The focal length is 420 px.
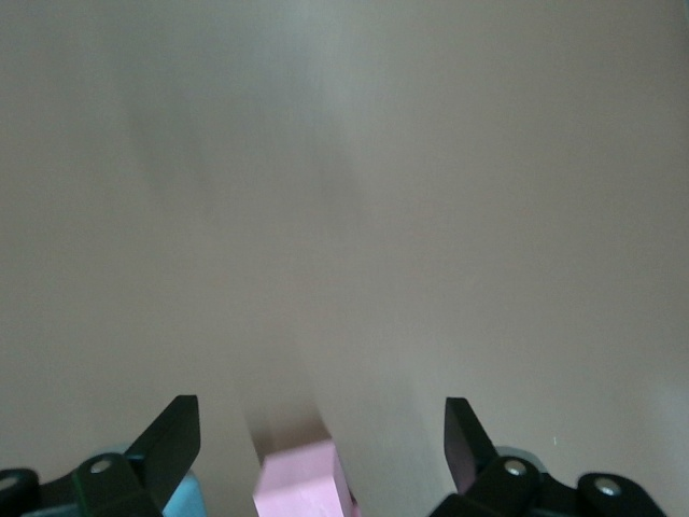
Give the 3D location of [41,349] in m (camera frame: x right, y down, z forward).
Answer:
(-0.265, 0.075, 0.357)

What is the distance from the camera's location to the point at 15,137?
348mm

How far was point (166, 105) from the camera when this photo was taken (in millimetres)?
350

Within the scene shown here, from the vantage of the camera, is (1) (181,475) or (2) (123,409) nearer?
(1) (181,475)

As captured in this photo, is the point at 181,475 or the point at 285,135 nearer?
the point at 181,475

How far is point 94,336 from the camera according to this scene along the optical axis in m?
0.358

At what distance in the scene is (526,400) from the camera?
366mm

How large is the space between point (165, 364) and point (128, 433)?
70 millimetres

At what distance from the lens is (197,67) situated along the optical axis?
13.72 inches

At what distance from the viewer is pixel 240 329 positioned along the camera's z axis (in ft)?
1.179

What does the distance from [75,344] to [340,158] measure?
0.279 meters

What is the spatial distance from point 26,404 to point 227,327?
18.8 cm

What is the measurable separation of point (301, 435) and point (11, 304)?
10.81 inches

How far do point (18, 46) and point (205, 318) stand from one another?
0.273 meters

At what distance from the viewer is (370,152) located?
354 millimetres

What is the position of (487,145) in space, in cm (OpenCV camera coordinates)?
(11.9, -10.0, 35.6)

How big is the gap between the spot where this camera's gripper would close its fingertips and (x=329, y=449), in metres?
0.213

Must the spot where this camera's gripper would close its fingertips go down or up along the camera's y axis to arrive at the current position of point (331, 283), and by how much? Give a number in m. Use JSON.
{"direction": "up", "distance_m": 0.044}

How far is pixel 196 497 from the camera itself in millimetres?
356

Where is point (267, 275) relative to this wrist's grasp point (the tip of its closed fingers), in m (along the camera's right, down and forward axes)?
(-0.058, -0.052, 0.193)

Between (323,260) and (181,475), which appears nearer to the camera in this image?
(181,475)

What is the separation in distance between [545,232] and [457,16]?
0.198 m

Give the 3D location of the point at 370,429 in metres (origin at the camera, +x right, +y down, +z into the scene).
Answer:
(0.020, 0.146, 0.366)

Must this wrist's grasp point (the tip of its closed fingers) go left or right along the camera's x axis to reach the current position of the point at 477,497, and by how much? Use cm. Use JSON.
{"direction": "right", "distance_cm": 3.8}

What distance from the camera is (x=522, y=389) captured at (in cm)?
36.6
